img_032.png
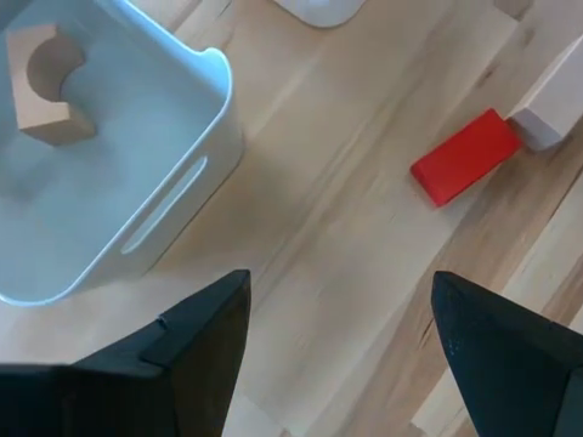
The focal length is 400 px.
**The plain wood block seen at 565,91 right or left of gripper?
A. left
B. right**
B. right

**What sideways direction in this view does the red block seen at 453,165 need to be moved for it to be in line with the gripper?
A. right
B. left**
B. left

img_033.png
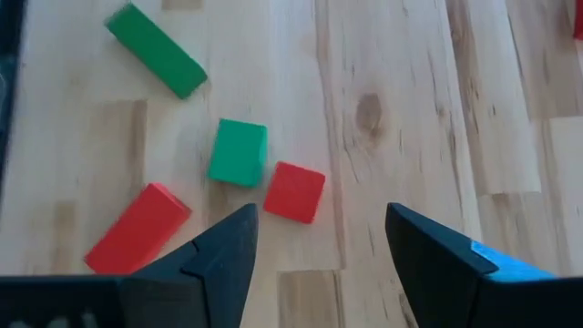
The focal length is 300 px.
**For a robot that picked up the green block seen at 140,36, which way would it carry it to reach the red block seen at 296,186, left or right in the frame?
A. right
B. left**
A. right

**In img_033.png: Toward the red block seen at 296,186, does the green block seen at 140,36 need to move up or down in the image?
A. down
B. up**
A. down

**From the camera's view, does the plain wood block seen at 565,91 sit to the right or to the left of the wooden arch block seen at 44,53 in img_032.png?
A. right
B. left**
A. right

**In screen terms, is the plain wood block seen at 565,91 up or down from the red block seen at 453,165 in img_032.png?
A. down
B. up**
B. up

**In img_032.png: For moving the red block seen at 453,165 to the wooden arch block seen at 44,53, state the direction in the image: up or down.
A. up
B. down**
A. up

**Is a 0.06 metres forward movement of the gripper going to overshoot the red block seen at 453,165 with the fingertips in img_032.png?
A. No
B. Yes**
A. No

